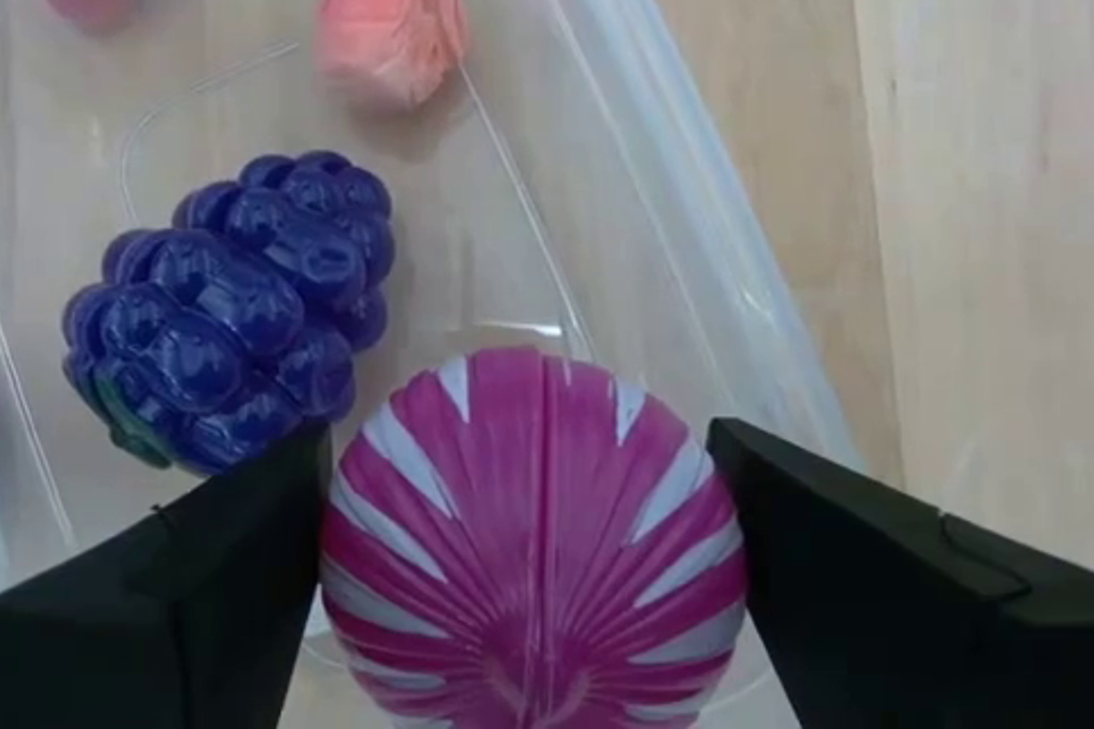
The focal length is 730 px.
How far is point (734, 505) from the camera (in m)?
0.092
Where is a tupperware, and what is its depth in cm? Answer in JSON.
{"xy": [19, 132], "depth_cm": 16.4}
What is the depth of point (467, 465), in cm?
8.2
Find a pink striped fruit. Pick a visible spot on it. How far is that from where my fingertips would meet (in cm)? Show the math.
Where the fingertips would meet: at (518, 450), depth ~ 10.9 cm
Pink striped fruit: at (537, 560), depth ~ 7.9 cm
Forward = object depth - fingertip depth = 7.9 - 10.9 = -3.0 cm
Right of the fingertips ~ -0.1 cm
Down from the fingertips ~ 0.7 cm
Distance = sqrt(forward**2 + right**2 + down**2) = sqrt((-3.0)**2 + (-0.1)**2 + 0.7**2) = 3.1 cm
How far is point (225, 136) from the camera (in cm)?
16.0
